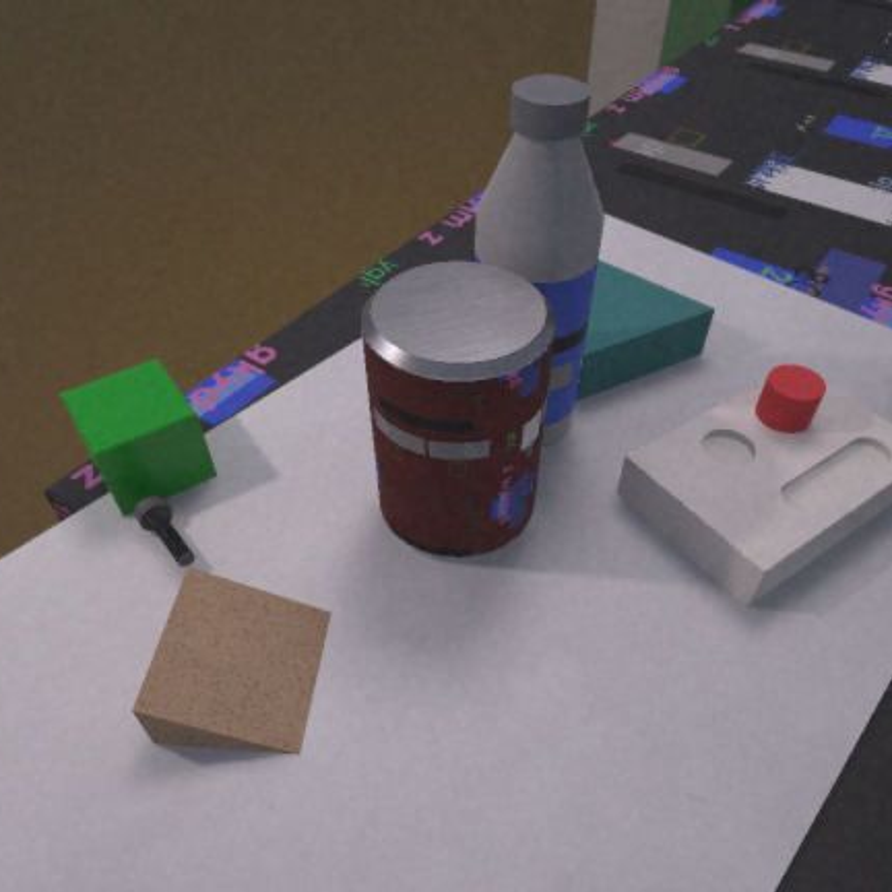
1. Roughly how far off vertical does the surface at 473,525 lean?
0°
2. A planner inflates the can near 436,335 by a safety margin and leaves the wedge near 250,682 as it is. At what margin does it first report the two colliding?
46 millimetres
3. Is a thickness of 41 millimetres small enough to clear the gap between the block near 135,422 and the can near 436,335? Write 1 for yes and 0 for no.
1
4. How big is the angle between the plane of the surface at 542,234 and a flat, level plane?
66°
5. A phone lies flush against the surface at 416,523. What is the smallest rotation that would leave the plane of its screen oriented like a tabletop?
90°
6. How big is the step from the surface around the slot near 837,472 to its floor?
5 millimetres
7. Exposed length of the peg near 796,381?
21 millimetres
